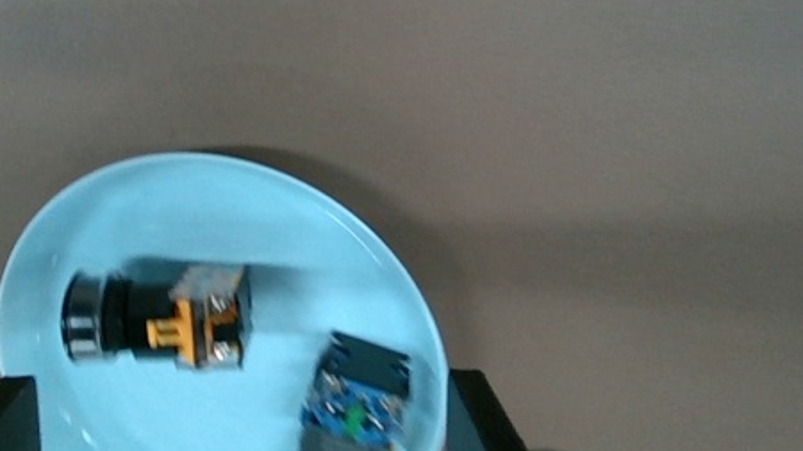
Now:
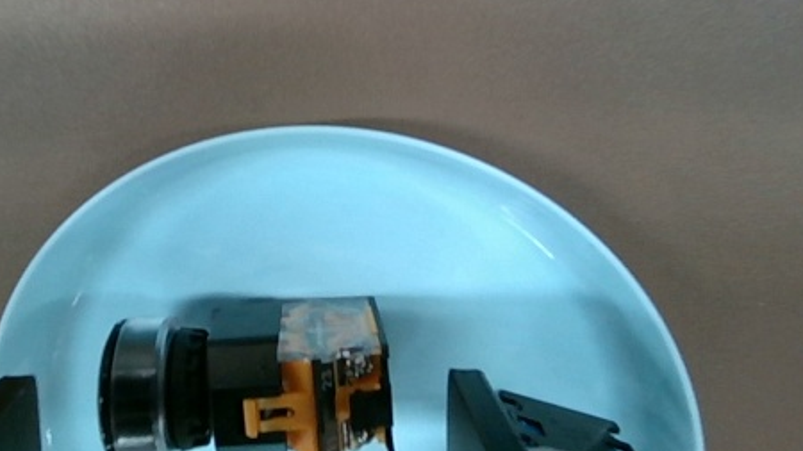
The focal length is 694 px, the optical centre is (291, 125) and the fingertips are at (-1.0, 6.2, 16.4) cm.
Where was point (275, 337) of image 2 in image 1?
[173, 285]
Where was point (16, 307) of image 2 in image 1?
[17, 256]
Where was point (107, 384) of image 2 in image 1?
[66, 310]
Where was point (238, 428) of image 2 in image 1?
[145, 340]
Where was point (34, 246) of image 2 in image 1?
[31, 218]
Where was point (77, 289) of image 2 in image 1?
[57, 247]
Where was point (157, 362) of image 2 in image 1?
[98, 298]
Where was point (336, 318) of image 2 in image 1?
[218, 276]
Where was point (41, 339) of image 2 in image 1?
[33, 280]
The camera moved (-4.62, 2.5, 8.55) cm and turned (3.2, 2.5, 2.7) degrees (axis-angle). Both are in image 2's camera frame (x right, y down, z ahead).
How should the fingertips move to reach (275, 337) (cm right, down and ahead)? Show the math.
In image 1: (173, 285)
Lens distortion: small
Without the rotation = (173, 285) rotated by (-3.2, -2.5, -2.7) degrees = (148, 334)
Shift in x = 148 - 275 = -127 px
Pixels from centre = 148 - 291 = -143 px
Depth = (focal length * move right - pixels from centre * move ahead) / shift = (694 * (-4.62) - (-143) * 8.55) / (-127) = (-3206.28 - (-1222.65)) / (-127) = -1983.63 / (-127) = 15.6 cm
Right of the camera = (x - centre x) * depth / focal length = (275 - 291) * 15.6 / 694 = -0.4 cm
Down from the camera = (y - centre y) * depth / focal length = (337 - 125) * 15.6 / 694 = 4.8 cm
From the fingertips = (right, down, depth) - fingertips = (-0.4, 4.8, 15.6) - (-1.0, 6.2, 16.4) = (0.6, -1.4, -0.8) cm
Would the fingertips close on that exact spot? maybe
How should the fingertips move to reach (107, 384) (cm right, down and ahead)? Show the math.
In image 1: (66, 310)
Lens distortion: small
Without the rotation = (66, 310) rotated by (-3.2, -2.5, -2.7) degrees = (38, 367)
Shift in x = 38 - 107 = -69 px
Pixels from centre = 38 - 291 = -253 px
Depth = (focal length * move right - pixels from centre * move ahead) / shift = (694 * (-4.62) - (-253) * 8.55) / (-69) = (-3206.28 - (-2163.15)) / (-69) = -1043.13 / (-69) = 15.1 cm
Right of the camera = (x - centre x) * depth / focal length = (107 - 291) * 15.1 / 694 = -4.0 cm
Down from the camera = (y - centre y) * depth / focal length = (384 - 125) * 15.1 / 694 = 5.6 cm
From the fingertips = (right, down, depth) - fingertips = (-4.0, 5.6, 15.1) - (-1.0, 6.2, 16.4) = (-3.0, -0.6, -1.3) cm
Would the fingertips close on that exact spot? maybe
